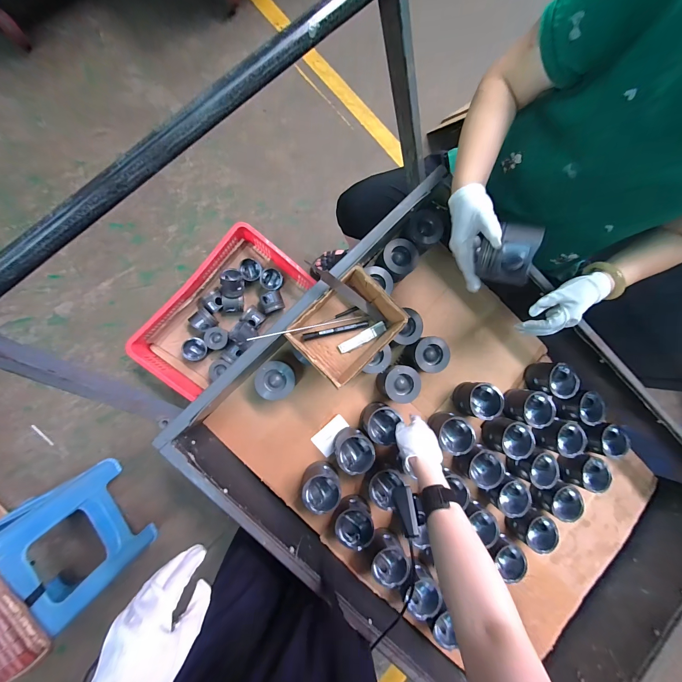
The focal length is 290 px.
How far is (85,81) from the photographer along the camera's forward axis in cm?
114.5

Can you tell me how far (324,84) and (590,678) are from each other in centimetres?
203.3

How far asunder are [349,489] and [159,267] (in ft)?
3.519

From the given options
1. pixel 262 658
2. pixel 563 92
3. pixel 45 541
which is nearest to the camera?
pixel 262 658

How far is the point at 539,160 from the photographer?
21.04 inches

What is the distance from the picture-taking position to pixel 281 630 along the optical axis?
483mm

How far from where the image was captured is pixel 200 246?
1.180 m

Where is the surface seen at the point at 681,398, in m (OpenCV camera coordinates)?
(1.620, 0.273, 1.378)

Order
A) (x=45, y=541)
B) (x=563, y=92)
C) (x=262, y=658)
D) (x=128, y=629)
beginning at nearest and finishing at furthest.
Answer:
(x=128, y=629) → (x=262, y=658) → (x=563, y=92) → (x=45, y=541)

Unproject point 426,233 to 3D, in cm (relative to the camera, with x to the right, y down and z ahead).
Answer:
(20.2, -25.4, 68.2)

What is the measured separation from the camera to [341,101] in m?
1.240

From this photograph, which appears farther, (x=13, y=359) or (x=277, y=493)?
(x=277, y=493)

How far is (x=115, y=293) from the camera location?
112.7cm

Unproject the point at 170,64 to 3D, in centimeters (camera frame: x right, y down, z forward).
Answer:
(-65.6, -106.7, 111.7)

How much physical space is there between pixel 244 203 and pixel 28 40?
3.052 feet

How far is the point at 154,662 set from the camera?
285 mm

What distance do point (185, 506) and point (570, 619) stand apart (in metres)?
1.257

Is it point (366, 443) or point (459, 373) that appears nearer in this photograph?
point (366, 443)

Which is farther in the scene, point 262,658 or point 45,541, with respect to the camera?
point 45,541

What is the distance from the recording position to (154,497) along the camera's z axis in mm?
1102

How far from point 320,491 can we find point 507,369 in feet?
1.857

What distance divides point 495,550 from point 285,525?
1.584ft

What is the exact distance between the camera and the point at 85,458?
3.524ft
